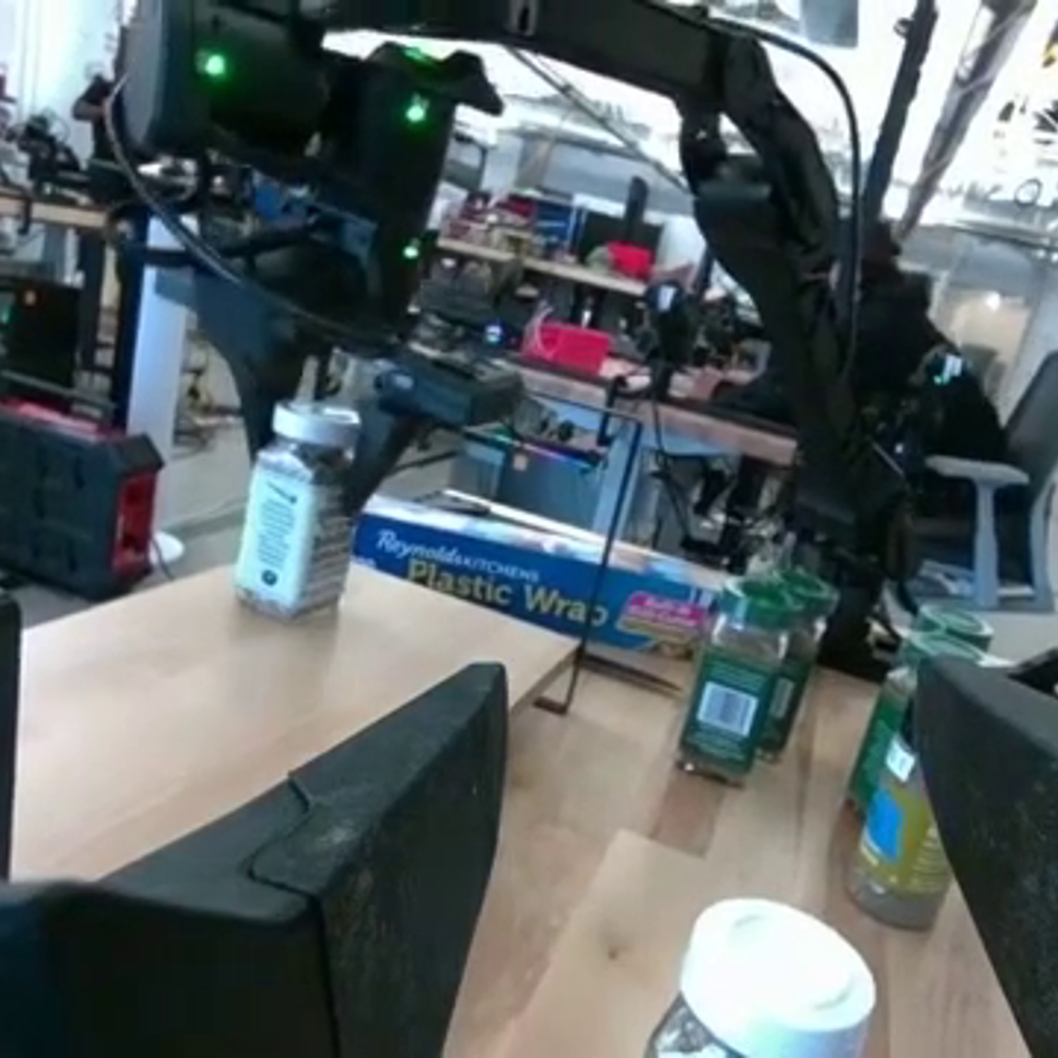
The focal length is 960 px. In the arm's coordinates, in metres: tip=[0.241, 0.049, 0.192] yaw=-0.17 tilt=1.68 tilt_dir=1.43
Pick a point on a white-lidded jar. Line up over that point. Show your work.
White-lidded jar: pixel (771, 985)
Going straight down, the gripper lands: below the picture
Error right in the picture ≈ 0.049 m
Error up in the picture ≈ 0.085 m
Picture right, in the arm's axes = (cos(yaw), sin(yaw)) = (cos(-0.17), sin(-0.17)) = (0.986, -0.169)
Picture up, in the arm's axes = (-sin(yaw), cos(yaw)) = (0.169, 0.986)
Move = error right × picture right + error up × picture up = 0.049 × (0.986, -0.169) + 0.085 × (0.169, 0.986) = (0.063, 0.076) m
Goal = tip + move = (0.241, 0.049) + (0.063, 0.076) = (0.304, 0.125) m
Distance to move = √(0.063² + 0.076²) = 0.099 m
Lined up before moving (within 0.02 m)? 0.099 ≥ 0.02, so no
